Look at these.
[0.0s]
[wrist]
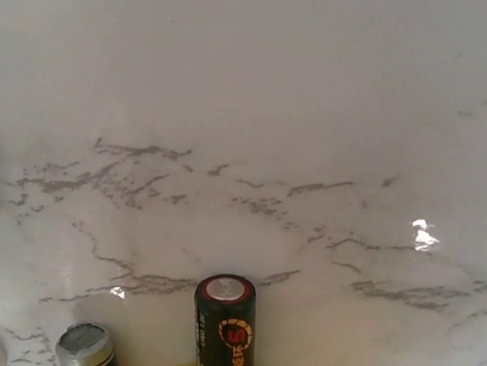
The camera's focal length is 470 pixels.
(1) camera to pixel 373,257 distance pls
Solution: approx. 7.8 centimetres
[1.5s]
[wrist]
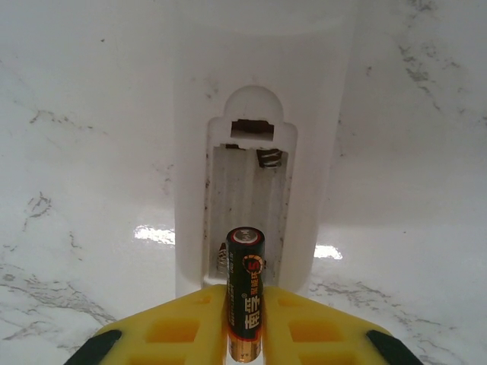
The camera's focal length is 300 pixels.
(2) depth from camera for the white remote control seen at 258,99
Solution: approx. 8.1 centimetres
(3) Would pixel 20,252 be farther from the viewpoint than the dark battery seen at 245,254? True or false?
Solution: true
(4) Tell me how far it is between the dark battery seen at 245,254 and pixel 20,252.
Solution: approx. 11.3 centimetres
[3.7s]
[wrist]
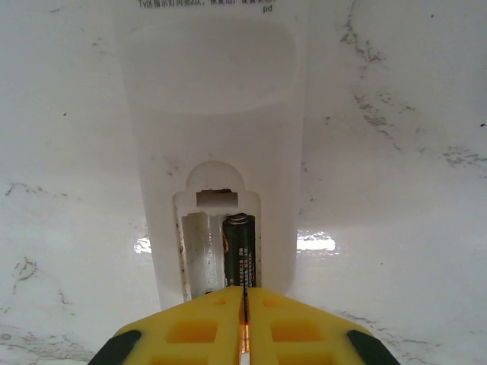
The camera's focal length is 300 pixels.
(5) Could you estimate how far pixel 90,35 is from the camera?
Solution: approx. 8.9 centimetres
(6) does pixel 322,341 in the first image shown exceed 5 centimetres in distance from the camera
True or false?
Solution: true
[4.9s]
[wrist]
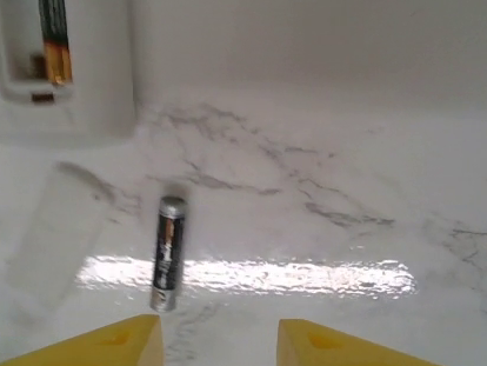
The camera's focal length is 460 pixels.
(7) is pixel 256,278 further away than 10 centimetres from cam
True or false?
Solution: true
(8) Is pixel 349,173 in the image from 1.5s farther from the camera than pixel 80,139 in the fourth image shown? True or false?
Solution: false
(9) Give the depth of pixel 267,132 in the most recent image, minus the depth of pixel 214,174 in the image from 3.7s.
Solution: 7.1 centimetres
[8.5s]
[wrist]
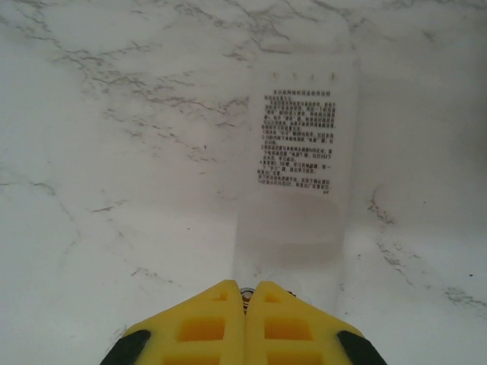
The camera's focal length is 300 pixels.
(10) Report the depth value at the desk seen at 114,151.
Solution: approx. 16.8 centimetres
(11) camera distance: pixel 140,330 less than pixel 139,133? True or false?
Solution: true
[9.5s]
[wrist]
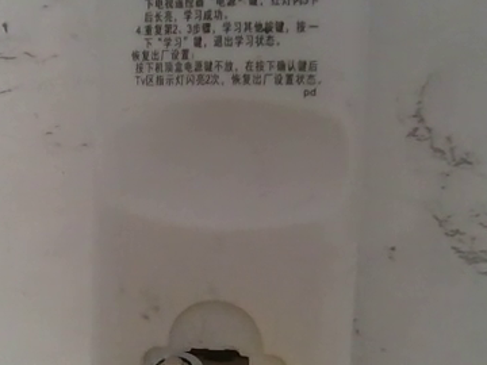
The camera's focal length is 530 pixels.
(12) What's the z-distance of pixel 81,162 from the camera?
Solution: approx. 11.1 centimetres
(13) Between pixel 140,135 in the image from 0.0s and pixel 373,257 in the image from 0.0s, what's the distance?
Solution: approx. 4.3 centimetres
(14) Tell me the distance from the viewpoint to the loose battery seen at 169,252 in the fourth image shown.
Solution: approx. 16.6 centimetres
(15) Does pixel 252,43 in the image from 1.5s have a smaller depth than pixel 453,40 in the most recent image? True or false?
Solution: true
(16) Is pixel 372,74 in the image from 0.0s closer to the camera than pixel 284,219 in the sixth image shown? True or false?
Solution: true
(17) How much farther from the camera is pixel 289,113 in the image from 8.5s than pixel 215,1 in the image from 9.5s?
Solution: 4.0 centimetres
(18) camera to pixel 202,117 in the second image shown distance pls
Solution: approx. 8.5 centimetres
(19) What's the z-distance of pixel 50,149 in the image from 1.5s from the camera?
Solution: approx. 11.2 centimetres
